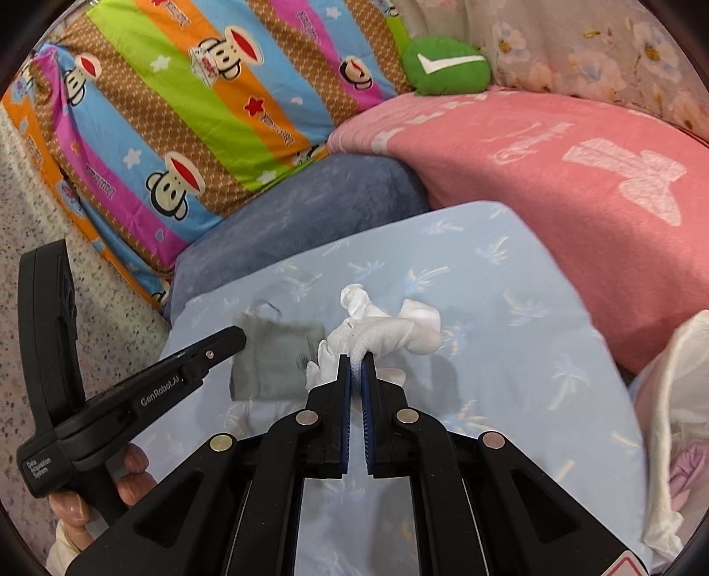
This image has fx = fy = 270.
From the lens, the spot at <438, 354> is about 24 cm away.
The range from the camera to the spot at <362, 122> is 80 cm.
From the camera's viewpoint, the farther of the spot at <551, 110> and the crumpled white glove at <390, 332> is the spot at <551, 110>.
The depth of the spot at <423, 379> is 23 cm.
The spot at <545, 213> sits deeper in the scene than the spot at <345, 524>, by 15 cm.
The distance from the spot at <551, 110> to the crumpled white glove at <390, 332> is 76 cm.
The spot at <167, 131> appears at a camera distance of 56 cm.
